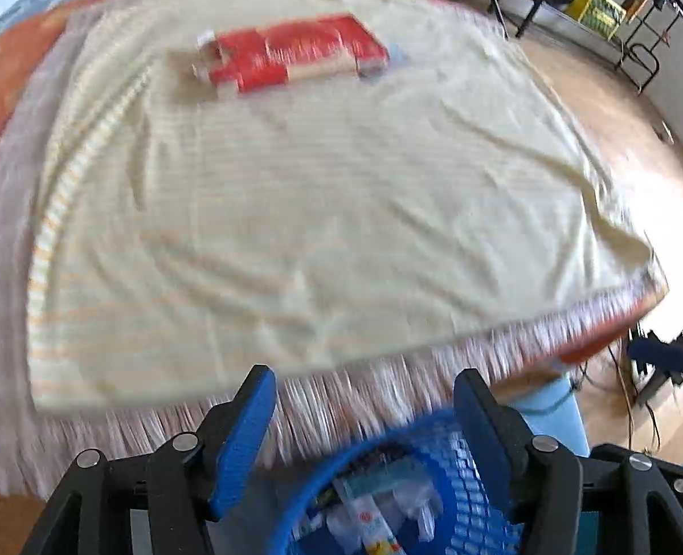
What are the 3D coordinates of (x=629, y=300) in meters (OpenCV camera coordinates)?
(0.275, 0.020, 0.253)

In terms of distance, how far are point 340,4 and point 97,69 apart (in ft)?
0.951

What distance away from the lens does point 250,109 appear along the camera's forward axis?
0.735ft

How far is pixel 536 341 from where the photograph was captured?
0.204 meters

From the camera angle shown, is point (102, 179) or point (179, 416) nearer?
point (179, 416)

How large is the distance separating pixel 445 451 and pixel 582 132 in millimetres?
449

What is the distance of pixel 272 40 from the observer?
234 mm

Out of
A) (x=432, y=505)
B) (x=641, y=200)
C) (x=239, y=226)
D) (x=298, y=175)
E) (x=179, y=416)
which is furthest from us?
(x=641, y=200)

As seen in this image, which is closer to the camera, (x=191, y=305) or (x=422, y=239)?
(x=191, y=305)

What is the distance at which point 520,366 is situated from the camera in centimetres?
19.6

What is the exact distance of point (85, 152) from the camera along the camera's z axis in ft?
0.590

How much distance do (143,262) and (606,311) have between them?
1.115 feet

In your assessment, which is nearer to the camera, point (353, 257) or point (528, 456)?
point (528, 456)

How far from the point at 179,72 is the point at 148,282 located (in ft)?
0.595

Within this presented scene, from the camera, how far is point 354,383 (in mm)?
167

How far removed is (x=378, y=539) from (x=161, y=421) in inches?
13.24

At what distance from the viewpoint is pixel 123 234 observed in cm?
16.8

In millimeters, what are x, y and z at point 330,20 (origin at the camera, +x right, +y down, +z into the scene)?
(-14, -237, 262)

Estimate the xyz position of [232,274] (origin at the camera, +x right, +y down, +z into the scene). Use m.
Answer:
(-0.056, -0.002, 0.174)

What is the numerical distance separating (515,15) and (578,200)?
2102mm

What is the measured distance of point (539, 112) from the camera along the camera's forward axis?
337mm

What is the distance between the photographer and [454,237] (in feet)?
0.706

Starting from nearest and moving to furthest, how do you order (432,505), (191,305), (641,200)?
(191,305)
(432,505)
(641,200)
